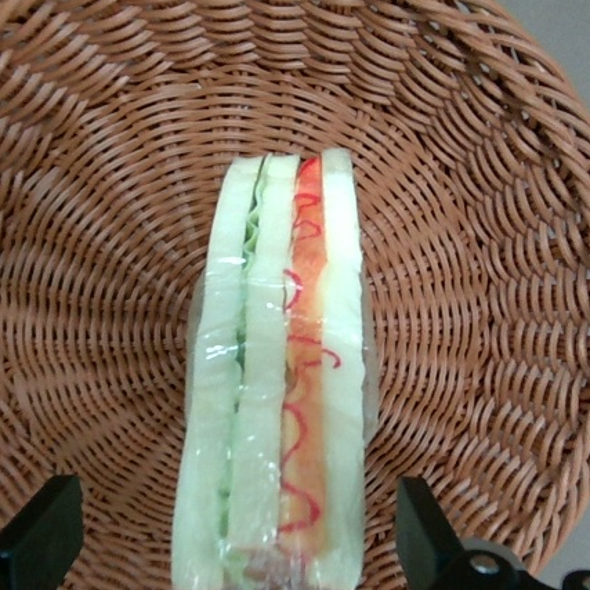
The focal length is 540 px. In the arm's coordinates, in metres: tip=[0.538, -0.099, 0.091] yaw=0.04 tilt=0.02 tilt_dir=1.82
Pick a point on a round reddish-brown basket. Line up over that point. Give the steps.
Round reddish-brown basket: pixel (28, 195)
Spot straight below the gripper: (243, 485)
Offset right in the image ≈ -0.094 m
Offset up in the image ≈ 0.093 m
Image right, in the arm's axes = (cos(yaw), sin(yaw)) = (cos(0.04), sin(0.04)) = (0.999, 0.040)
Image up, in the arm's axes = (-sin(yaw), cos(yaw)) = (-0.040, 0.999)
Move = offset right × image right + offset up × image up = -0.094 × (0.999, 0.040) + 0.093 × (-0.040, 0.999) = (-0.098, 0.089) m
Target = tip + move = (0.538, -0.099) + (-0.098, 0.089) = (0.440, -0.010) m
Length of the move = √((-0.098)² + 0.089²) = 0.132 m
Lined up before moving (within 0.02 m)? 0.132 ≥ 0.02, so no
